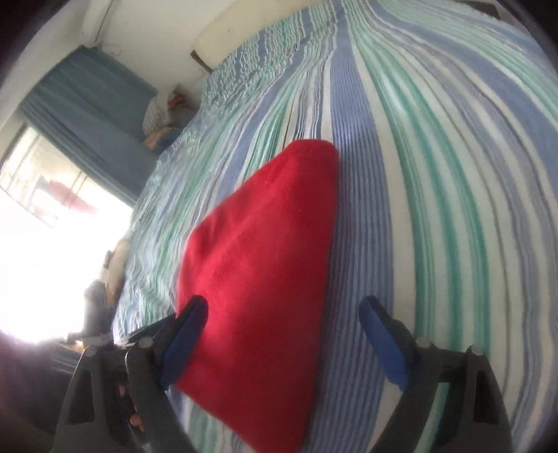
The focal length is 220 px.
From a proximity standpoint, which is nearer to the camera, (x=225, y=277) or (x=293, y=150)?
(x=225, y=277)

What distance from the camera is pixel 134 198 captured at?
1.463m

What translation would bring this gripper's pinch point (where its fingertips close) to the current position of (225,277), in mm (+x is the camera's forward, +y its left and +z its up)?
(22, 42, 8)

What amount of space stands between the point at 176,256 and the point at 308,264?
256mm

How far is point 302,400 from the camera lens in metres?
0.101

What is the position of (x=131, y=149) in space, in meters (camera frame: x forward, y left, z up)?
(1.410, 1.310, 0.775)

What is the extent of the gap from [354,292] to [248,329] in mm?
68

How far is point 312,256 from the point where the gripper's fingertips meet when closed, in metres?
0.032

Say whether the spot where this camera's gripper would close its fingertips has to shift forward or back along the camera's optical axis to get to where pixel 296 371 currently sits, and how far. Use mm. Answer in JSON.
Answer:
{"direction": "back", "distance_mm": 22}

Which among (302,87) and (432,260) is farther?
(302,87)

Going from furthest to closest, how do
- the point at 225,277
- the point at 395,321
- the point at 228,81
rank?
the point at 228,81
the point at 225,277
the point at 395,321

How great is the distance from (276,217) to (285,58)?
872mm

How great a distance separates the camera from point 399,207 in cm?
12.5

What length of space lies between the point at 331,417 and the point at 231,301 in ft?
0.328

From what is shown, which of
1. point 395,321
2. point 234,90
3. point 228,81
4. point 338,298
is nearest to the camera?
point 395,321

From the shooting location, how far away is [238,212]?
0.657 ft

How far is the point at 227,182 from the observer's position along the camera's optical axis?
12.12 inches

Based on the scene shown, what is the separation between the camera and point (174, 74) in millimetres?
1398

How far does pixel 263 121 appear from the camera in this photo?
1.120 feet

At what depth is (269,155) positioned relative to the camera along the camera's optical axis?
0.860 ft

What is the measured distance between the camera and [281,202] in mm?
158

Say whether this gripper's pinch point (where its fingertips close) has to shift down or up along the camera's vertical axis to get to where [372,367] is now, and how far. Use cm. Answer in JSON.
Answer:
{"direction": "down", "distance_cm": 3.4}

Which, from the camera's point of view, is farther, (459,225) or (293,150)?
(293,150)

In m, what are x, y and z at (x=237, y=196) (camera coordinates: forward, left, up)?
(0.214, 0.045, 0.043)

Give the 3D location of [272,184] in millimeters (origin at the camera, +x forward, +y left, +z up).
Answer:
(178, 8, 45)

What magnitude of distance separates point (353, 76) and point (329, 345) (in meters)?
0.316

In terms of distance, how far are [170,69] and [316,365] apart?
2.326 m
